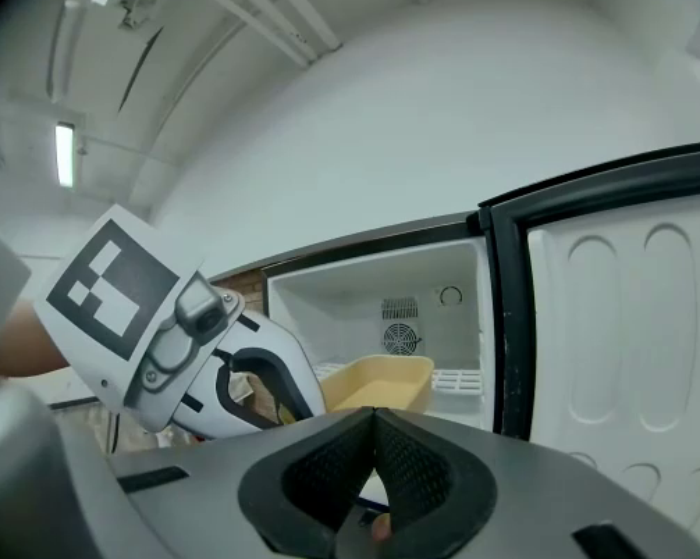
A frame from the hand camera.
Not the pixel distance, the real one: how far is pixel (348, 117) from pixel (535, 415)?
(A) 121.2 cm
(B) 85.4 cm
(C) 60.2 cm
A
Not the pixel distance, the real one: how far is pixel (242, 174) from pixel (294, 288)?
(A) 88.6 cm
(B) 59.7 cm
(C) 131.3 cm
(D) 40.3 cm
C
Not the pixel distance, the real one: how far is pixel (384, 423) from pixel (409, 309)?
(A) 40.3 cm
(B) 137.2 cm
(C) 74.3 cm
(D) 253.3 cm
A
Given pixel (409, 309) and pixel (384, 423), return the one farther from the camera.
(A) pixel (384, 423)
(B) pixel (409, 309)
B
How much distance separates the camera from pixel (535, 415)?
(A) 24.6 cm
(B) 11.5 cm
B
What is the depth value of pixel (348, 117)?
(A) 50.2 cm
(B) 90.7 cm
B
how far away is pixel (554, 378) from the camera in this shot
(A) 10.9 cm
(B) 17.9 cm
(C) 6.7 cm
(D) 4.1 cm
A
